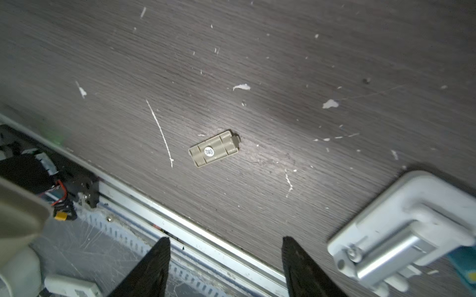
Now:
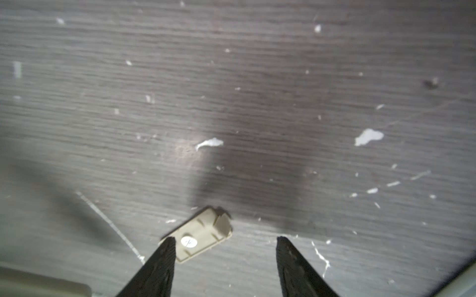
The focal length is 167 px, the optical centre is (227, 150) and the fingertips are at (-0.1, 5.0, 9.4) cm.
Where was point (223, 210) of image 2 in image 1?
[237, 134]
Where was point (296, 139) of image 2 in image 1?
[291, 96]
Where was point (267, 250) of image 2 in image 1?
[257, 170]
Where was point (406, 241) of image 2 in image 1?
[340, 179]
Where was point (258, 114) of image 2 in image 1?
[275, 76]
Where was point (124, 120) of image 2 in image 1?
[196, 59]
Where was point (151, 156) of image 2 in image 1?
[204, 86]
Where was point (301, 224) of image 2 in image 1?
[281, 154]
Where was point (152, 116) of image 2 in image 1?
[213, 61]
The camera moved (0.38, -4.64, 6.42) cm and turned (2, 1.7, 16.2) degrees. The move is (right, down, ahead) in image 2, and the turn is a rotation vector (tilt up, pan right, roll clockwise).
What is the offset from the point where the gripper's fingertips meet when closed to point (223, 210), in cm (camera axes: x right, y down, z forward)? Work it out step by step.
In image 1: (237, 134)
Lens distortion: small
Corrected for the turn = (237, 134) rotated by (-2, -1.7, -16.2) degrees = (228, 138)
Disparity in y = 138 - 210 = -72 px
Pixels from centre = 138 - 150 = -12 px
Depth = (focal length × move down - pixels from centre × move ahead) / disparity = (167 × (-4.64) - (-12) × 6.42) / (-72) = (-774.88 - (-77.04)) / (-72) = -697.84 / (-72) = 9.7 cm
Right of the camera ≈ -0.2 cm
Down from the camera ≈ 3.3 cm
Offset = (right, down, depth) - fingertips = (-0.2, 3.3, 9.7) - (-0.1, 5.0, 9.4) = (-0.1, -1.7, 0.3) cm
Would the fingertips close on that exact spot? maybe
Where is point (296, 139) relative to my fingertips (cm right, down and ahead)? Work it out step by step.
In image 1: (291, 96)
Lens distortion: small, but non-square pixels can throw off triangulation
Depth by eye ≈ 8.2 cm
Right of the camera = (x - centre x) × depth / focal length = (296 - 227) × 8.2 / 167 = 3.4 cm
Down from the camera = (y - centre y) × depth / focal length = (139 - 150) × 8.2 / 167 = -0.5 cm
Offset = (right, down, depth) - fingertips = (3.4, -0.5, 8.2) - (-0.1, 5.0, 9.4) = (3.5, -5.5, -1.2) cm
Would the fingertips close on that exact spot? no
